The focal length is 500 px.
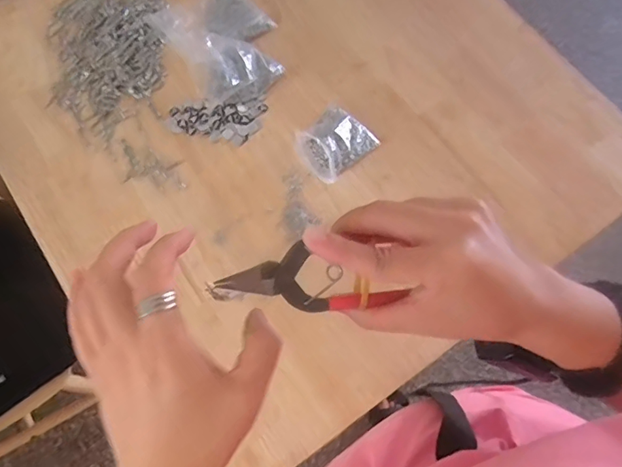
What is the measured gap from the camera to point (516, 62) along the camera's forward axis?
0.79 m

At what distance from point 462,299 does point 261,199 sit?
1.448 ft

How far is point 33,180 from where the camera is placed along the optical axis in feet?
2.18

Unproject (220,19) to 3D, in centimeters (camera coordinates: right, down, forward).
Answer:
(-13.5, -32.0, 75.1)

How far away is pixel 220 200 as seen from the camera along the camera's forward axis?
675 millimetres

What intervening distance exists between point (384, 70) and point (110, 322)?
0.62 m

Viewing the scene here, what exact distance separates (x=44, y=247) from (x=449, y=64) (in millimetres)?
636

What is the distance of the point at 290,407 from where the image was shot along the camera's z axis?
0.56m

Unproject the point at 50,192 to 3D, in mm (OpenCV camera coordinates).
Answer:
(-345, -54, 662)

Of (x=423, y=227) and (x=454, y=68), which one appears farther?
(x=454, y=68)

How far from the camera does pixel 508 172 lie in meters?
0.71

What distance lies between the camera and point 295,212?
2.197ft

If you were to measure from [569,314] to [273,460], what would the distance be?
0.38 m

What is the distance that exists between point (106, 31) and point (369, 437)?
0.67m

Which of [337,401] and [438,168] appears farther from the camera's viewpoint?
[438,168]

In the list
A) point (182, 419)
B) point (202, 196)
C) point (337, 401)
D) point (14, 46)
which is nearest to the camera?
point (182, 419)

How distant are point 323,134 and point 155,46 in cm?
29.2

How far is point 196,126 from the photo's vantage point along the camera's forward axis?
0.71 m

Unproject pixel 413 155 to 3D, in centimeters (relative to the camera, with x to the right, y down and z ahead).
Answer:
(14.3, -10.8, 70.0)

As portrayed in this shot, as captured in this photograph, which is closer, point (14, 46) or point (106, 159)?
point (106, 159)

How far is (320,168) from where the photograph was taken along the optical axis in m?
0.67

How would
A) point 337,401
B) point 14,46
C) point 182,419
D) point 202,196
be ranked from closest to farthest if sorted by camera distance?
1. point 182,419
2. point 337,401
3. point 202,196
4. point 14,46

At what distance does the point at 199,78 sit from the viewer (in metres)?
0.71
